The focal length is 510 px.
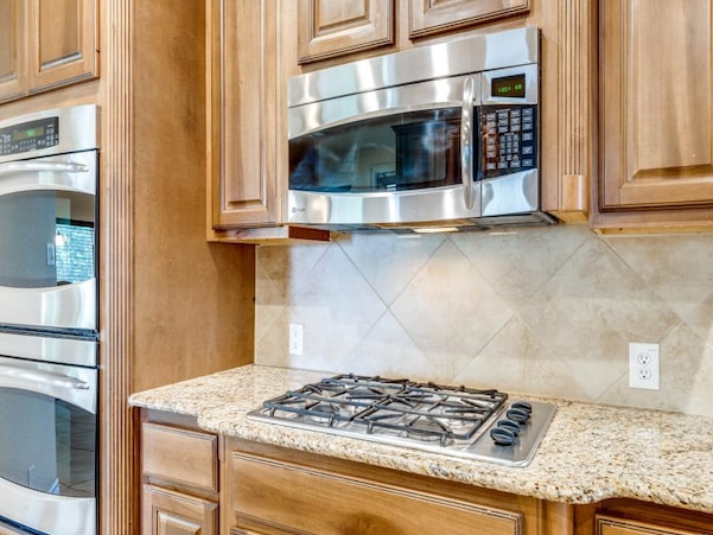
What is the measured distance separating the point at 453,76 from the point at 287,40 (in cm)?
57

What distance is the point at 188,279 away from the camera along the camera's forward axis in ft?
5.58

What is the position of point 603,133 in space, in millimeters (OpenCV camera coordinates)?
(574, -312, 1182)

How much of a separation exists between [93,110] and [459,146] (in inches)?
43.0

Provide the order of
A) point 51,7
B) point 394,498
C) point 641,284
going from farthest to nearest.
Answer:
point 51,7
point 641,284
point 394,498

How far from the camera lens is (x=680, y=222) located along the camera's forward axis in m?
1.12

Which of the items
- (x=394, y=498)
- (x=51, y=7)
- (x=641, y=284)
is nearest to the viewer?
(x=394, y=498)

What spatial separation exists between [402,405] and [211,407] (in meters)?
0.52

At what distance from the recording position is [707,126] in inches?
42.6

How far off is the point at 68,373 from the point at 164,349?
286mm

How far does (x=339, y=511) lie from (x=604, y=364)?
2.77ft

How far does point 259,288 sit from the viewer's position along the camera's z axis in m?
2.01

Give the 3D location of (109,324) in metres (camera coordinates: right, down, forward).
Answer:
(-0.73, 0.17, 1.51)

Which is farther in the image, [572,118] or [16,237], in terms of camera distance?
[16,237]

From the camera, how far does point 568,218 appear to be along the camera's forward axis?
1.34 meters

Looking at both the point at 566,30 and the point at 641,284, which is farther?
the point at 641,284

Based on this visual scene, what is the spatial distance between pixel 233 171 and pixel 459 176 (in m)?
0.79

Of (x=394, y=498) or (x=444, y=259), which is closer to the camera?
(x=394, y=498)

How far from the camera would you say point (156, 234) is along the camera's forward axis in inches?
62.7

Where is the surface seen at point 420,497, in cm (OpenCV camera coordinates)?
(13, 48, 106)

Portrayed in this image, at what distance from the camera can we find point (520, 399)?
1.51 meters

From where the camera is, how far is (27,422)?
1.65 meters

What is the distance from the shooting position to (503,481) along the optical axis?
95cm
